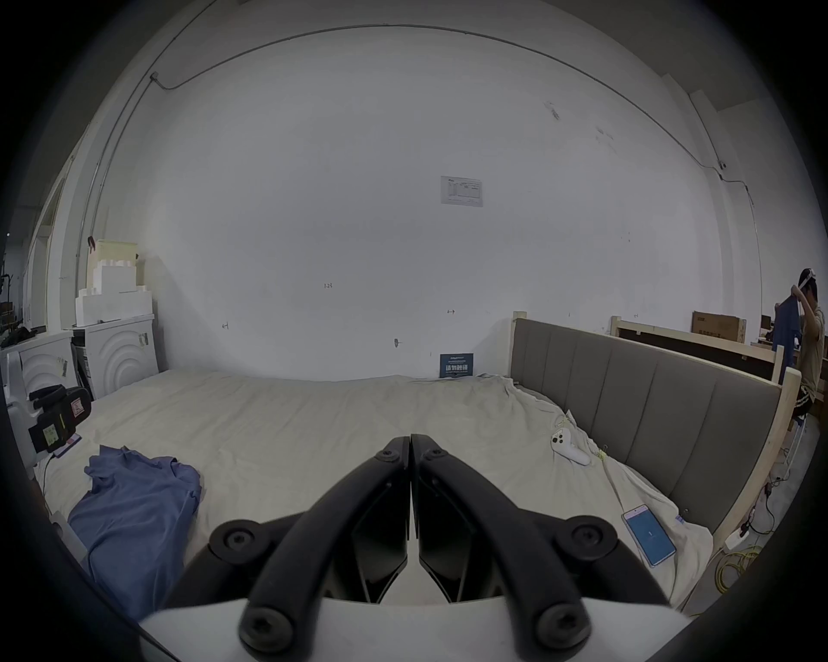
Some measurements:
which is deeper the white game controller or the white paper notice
Between the white game controller and the white paper notice, the object deeper in the scene is the white paper notice.

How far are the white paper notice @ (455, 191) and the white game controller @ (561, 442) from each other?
Measured in 3D, the distance from the white paper notice @ (455, 191) to the white game controller @ (561, 442) is 1185 mm.

